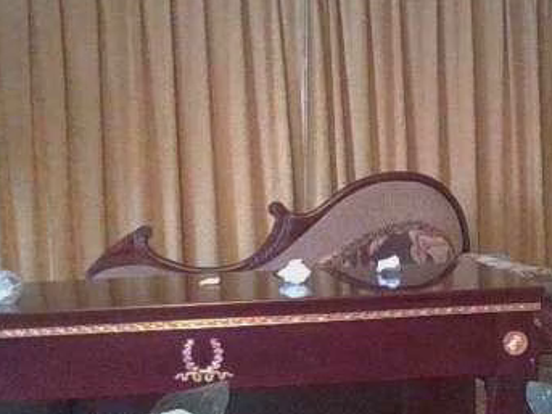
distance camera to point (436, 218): 8 ft
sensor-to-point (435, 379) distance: 5 ft
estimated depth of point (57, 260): 11 ft
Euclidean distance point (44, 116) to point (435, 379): 8 ft
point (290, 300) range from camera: 4 ft
